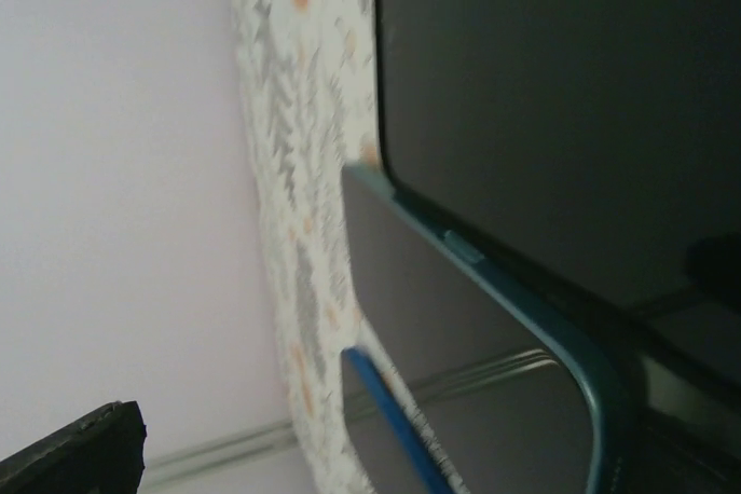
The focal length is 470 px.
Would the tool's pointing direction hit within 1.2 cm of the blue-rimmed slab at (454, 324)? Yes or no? no
